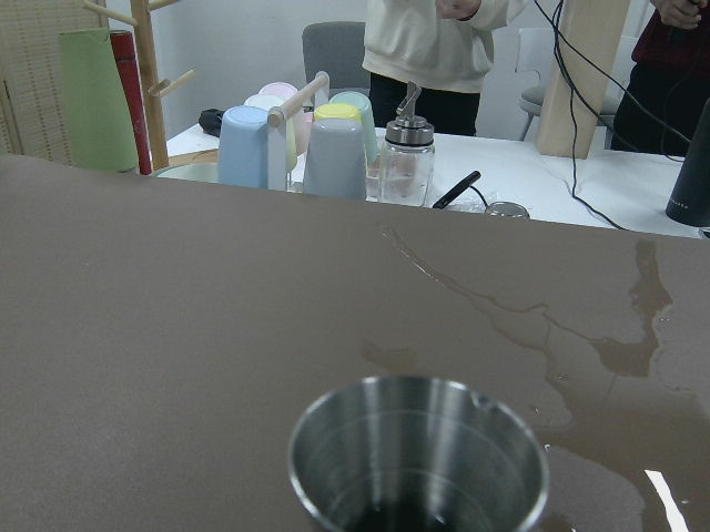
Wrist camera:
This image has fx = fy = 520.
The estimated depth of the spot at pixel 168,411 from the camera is 0.263 m.
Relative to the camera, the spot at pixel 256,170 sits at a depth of 0.566 m.
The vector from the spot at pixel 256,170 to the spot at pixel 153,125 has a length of 0.283 m.
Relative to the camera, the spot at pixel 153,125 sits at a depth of 0.753 m.
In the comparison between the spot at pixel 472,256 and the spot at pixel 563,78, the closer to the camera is the spot at pixel 472,256.
